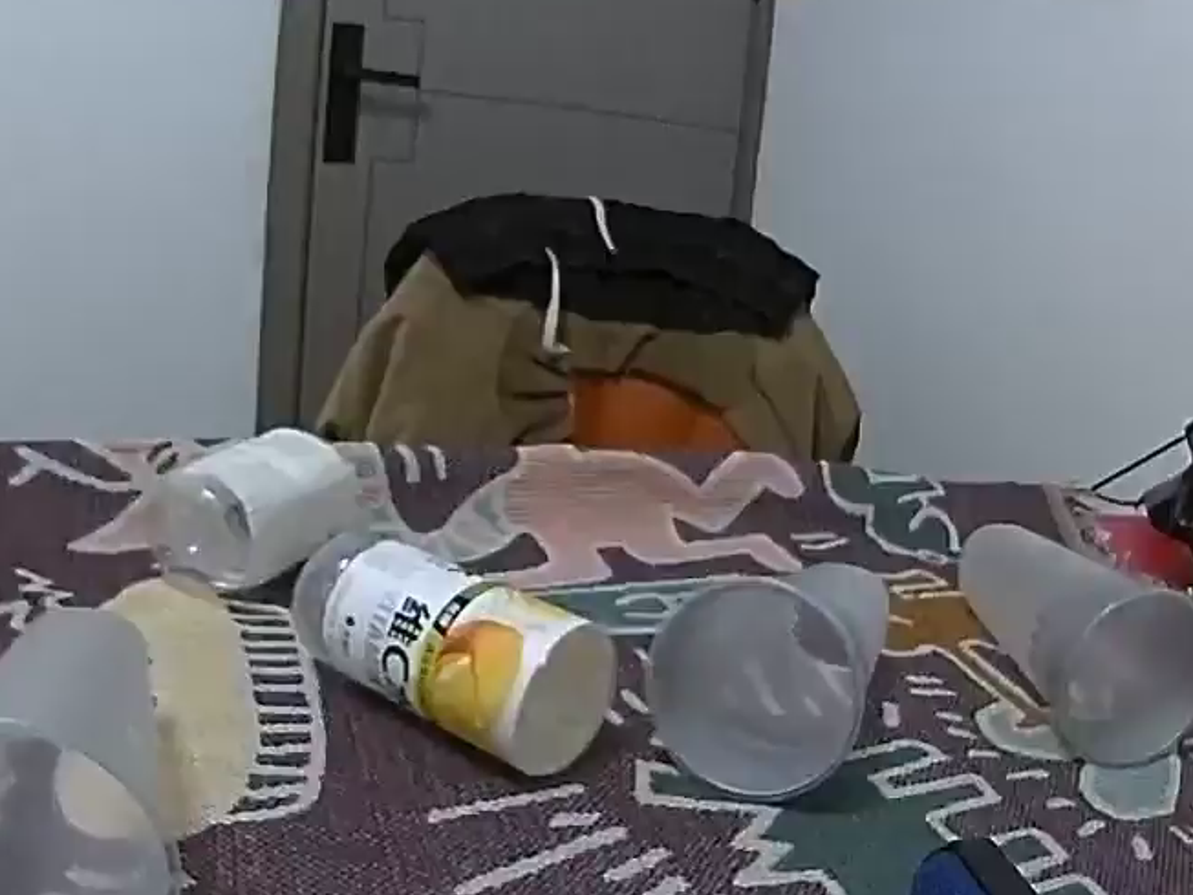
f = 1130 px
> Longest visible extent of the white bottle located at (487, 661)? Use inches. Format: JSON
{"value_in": 5.5}
